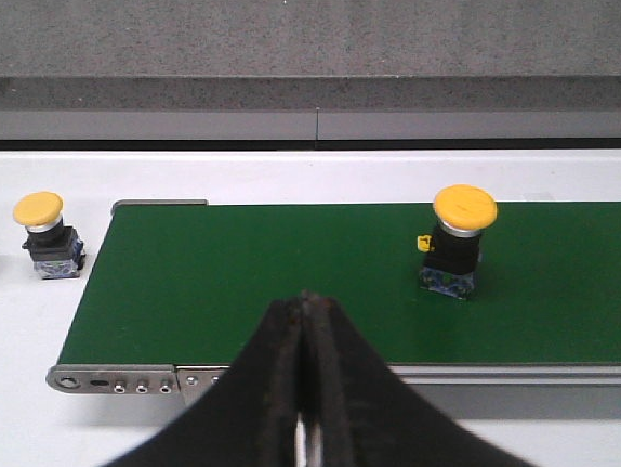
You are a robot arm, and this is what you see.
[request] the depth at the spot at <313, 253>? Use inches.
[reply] It's about 15.8 in away.
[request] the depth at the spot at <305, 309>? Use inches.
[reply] It's about 4.3 in away.
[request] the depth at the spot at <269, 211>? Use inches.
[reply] It's about 17.1 in away.
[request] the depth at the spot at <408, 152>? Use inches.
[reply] It's about 23.7 in away.
